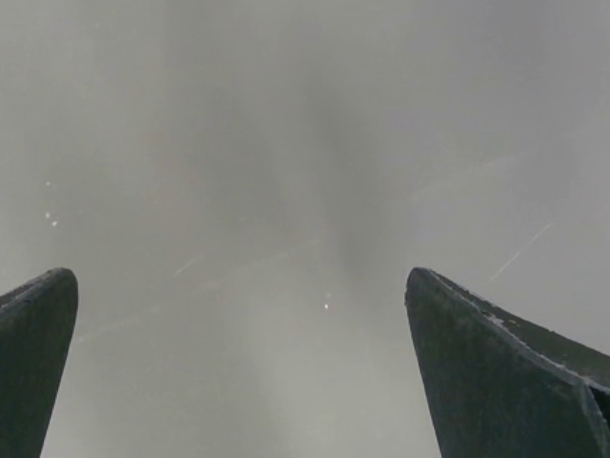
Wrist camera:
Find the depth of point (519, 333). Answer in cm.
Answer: The depth is 10.1 cm.
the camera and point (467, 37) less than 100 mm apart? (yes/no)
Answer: no
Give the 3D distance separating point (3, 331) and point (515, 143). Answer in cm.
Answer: About 20.4 cm.
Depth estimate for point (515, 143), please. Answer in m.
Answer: I'd estimate 0.236 m.
